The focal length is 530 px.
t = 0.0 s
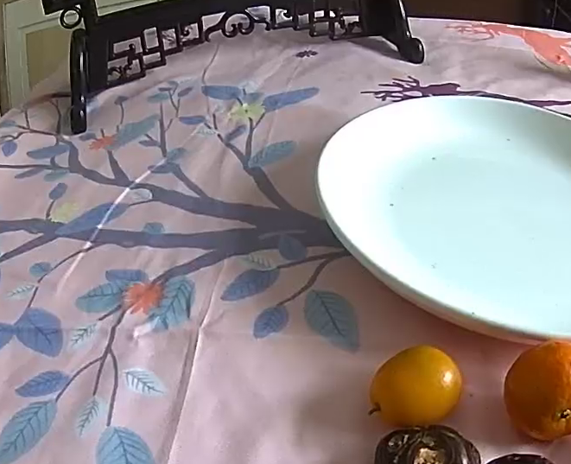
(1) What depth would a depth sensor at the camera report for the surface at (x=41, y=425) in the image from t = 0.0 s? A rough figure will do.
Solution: 236 mm
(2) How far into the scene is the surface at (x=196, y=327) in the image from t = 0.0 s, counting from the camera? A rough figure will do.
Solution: 280 mm
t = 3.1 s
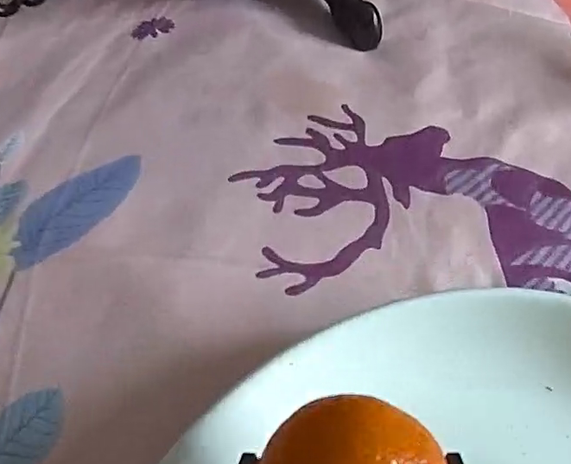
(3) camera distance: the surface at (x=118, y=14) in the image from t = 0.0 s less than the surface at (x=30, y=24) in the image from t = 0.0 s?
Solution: Yes
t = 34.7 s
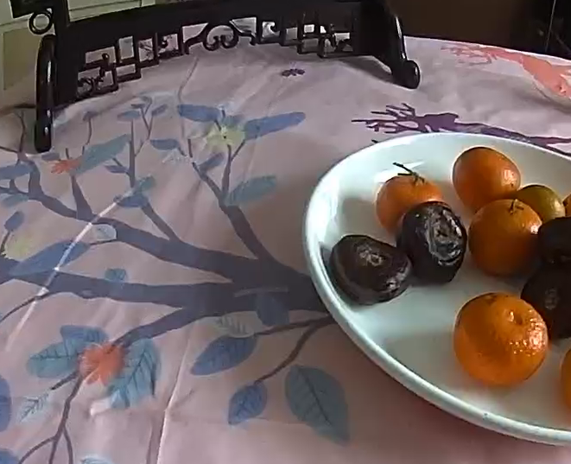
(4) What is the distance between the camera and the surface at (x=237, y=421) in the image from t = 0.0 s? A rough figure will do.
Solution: 233 mm
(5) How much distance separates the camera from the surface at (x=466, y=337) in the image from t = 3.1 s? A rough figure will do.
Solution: 159 mm
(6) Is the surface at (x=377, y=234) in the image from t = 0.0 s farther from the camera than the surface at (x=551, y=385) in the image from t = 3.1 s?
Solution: Yes
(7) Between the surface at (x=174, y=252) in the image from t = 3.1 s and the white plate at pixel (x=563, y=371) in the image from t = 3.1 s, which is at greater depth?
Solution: The surface at (x=174, y=252) in the image from t = 3.1 s
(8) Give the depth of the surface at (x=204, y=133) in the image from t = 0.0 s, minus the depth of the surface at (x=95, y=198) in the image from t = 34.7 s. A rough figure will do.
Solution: 82 mm
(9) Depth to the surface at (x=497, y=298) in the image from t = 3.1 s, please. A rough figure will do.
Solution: 159 mm
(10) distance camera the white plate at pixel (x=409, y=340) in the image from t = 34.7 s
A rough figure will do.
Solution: 252 mm
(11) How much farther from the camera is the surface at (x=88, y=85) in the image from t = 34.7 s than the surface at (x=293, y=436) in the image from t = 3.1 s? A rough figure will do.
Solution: 420 mm
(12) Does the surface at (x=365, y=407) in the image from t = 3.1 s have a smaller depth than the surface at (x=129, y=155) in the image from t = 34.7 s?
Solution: Yes
